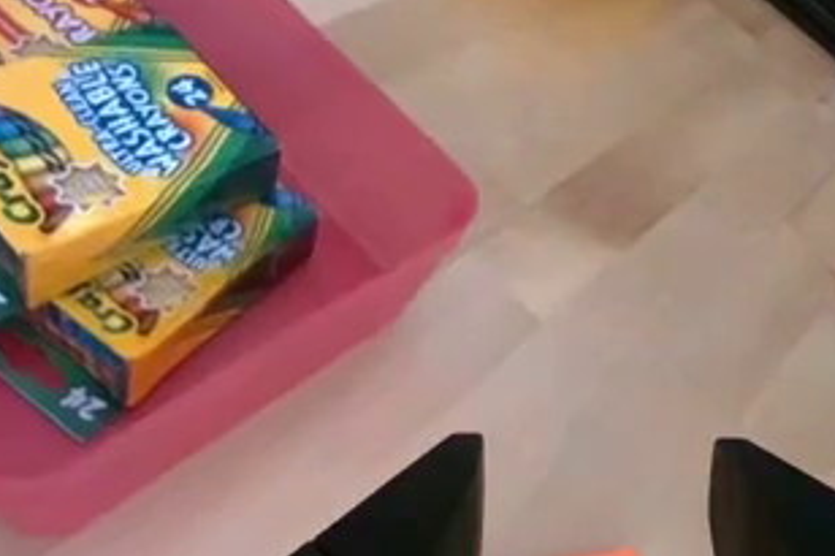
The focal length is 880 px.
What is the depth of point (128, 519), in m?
0.282
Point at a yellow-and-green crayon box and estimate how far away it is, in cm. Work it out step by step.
Position in the image: (90, 145)
Edges: (47, 52), (140, 245)
Apparent span = √((140 - 47)² + (245 - 52)²) = 214 px
Real span ≈ 7.5 cm
Depth = focal length × real span / apparent span = 880 × 7.5 / 214 = 30.8 cm
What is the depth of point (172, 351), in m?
0.297
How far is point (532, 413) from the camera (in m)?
0.360
